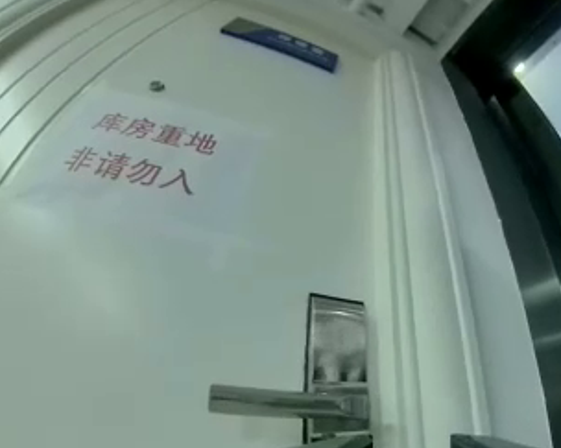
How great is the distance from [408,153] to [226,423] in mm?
485

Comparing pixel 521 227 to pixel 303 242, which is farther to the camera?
pixel 521 227

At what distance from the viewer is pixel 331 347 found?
10.67 inches

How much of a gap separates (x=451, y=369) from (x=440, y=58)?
137.4 centimetres

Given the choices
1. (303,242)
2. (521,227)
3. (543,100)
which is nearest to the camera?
(303,242)

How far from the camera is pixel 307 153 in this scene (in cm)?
46.0

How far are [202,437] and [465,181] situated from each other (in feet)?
2.04

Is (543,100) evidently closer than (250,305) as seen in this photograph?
No

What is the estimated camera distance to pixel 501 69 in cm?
81.6

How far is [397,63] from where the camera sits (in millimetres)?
777

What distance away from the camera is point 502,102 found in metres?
0.73

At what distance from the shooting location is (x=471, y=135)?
0.69m

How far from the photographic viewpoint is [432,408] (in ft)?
0.68

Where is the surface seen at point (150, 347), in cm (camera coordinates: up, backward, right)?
(-10.3, -25.2, -12.6)

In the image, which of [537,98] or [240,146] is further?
[537,98]

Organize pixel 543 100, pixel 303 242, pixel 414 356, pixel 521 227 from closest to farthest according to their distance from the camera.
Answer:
pixel 414 356 < pixel 303 242 < pixel 521 227 < pixel 543 100

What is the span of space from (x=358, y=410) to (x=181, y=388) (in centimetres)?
16.8

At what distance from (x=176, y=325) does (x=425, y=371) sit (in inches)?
10.11

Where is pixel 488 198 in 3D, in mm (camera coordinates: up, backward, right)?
(85, -512, 440)

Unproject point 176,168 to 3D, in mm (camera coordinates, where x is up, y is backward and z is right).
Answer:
(71, -386, -132)

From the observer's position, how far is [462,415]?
0.20 metres

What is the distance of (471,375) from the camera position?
0.727 feet

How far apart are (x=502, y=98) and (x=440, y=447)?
3.421 ft
